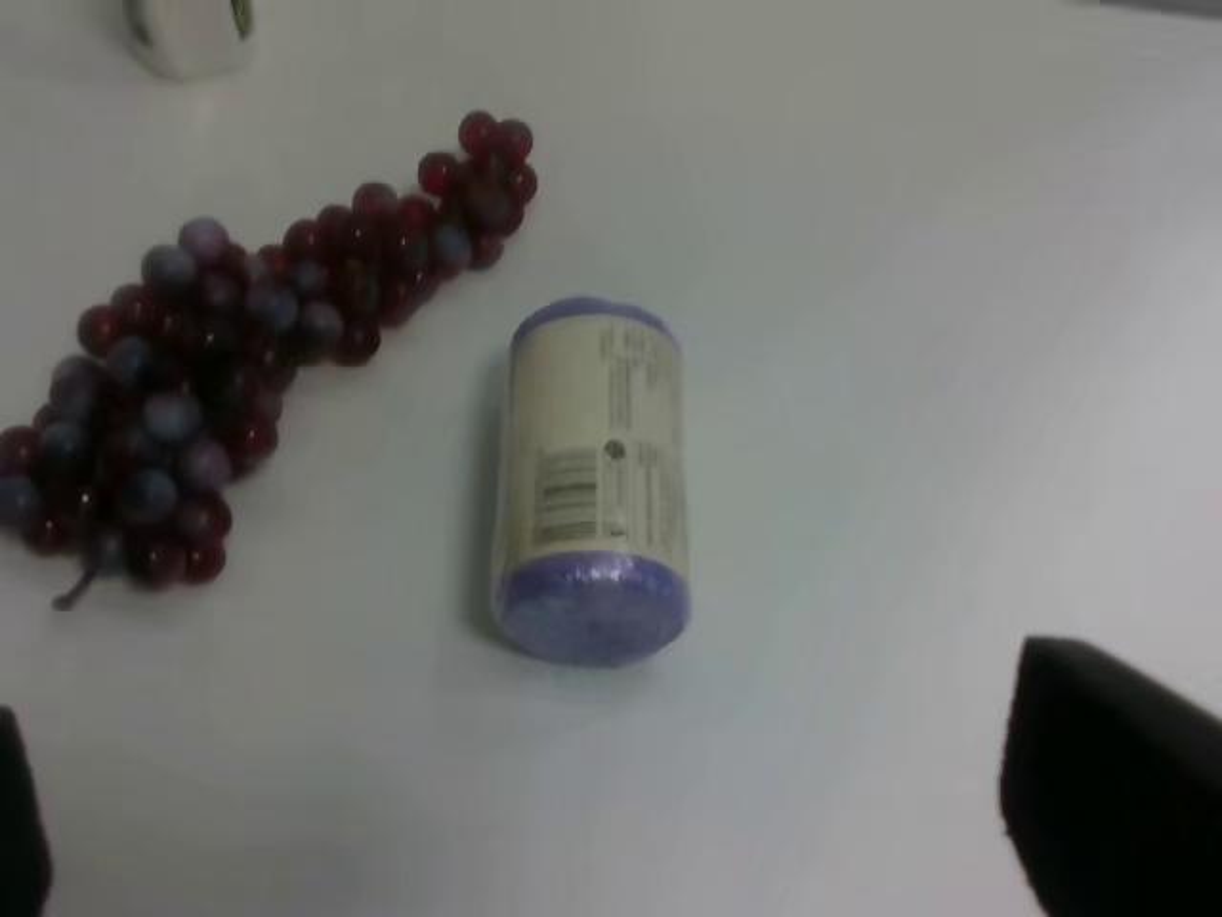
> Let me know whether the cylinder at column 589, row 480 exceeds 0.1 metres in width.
no
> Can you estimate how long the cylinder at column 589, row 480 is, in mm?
124 millimetres, roughly.
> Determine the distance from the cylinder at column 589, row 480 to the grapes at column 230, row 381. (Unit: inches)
Looks like 5.2 inches.
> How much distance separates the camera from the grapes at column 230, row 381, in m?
Somewhere near 0.398 metres.
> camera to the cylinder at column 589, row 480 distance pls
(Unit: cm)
It's roughly 36.0 centimetres from the lens.
